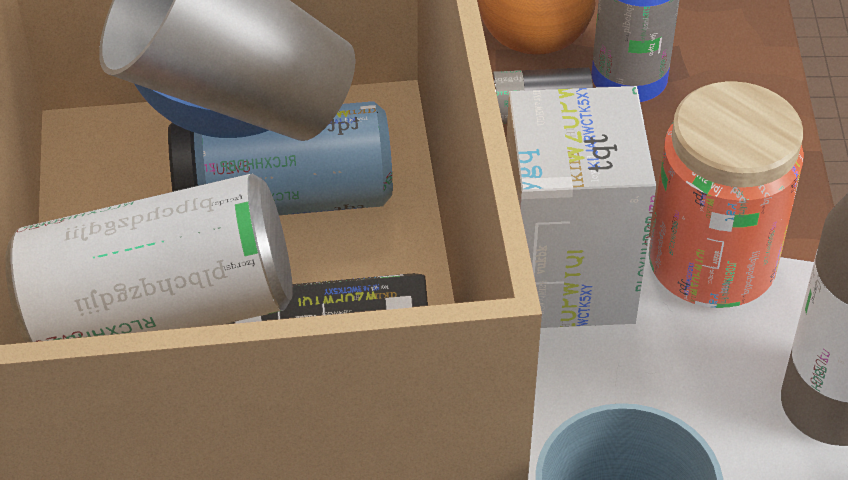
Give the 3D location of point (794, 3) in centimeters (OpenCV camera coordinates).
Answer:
(51.5, -32.9, 245.6)

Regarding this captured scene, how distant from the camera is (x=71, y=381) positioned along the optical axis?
736mm

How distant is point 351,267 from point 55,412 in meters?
0.32

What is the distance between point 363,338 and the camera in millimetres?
738

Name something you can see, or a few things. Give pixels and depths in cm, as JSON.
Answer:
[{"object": "box", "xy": [583, 200], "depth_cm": 93.2}]

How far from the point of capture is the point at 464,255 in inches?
37.05

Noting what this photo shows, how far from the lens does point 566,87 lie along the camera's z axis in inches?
43.39

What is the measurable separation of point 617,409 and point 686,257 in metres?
0.18

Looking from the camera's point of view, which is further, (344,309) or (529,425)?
(344,309)

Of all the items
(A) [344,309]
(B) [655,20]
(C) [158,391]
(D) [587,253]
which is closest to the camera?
(C) [158,391]

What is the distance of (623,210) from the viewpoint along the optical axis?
0.94 meters

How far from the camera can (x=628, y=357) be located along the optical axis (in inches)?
39.37

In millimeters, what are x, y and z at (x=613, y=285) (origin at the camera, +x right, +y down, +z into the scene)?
(106, 25, 987)

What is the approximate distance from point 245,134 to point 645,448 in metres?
0.29

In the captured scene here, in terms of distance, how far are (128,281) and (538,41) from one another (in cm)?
41.3

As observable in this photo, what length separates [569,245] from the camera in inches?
37.76

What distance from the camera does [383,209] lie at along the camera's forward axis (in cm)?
107.0

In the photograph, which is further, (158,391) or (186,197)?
(186,197)
